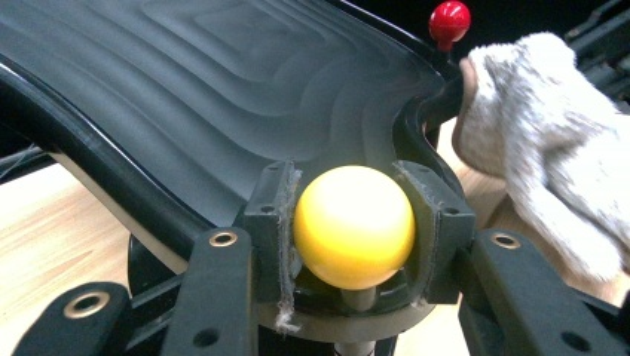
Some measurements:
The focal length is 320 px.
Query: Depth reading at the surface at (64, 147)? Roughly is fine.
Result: The camera is 12cm from the surface at (64, 147).
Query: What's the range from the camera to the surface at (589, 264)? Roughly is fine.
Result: The camera is 17cm from the surface at (589, 264).
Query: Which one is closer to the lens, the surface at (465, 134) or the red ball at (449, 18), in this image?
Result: The surface at (465, 134) sits closer.
